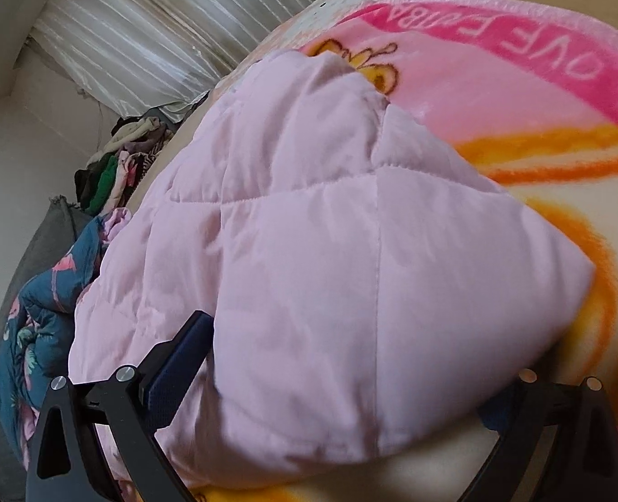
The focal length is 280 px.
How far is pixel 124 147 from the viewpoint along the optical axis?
1696 millimetres

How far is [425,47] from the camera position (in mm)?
192

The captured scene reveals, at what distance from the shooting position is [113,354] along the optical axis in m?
0.125

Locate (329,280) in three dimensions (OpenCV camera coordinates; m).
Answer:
(0.005, 0.008, 0.071)

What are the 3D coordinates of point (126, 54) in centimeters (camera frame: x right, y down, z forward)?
(-166.1, -168.6, 158.3)

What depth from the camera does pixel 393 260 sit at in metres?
0.065

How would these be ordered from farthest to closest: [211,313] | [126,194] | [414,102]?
[126,194] > [414,102] > [211,313]

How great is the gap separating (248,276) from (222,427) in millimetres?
58

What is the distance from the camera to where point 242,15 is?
1677 millimetres

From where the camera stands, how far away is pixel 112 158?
1.659 metres

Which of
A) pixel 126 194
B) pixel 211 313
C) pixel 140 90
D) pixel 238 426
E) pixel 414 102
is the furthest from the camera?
pixel 140 90

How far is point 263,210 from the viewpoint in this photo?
0.322ft

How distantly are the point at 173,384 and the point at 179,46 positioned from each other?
2.612 m

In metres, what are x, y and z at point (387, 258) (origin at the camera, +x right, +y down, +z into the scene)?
(0.019, 0.002, 0.066)

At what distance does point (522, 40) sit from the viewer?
0.117m

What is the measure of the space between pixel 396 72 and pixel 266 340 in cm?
24.3

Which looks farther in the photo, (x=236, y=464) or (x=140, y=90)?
(x=140, y=90)

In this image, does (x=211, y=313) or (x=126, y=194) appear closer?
(x=211, y=313)

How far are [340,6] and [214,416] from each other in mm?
851

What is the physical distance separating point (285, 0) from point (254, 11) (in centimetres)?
28.7

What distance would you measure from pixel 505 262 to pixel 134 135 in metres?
2.396

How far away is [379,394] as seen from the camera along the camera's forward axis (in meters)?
0.060
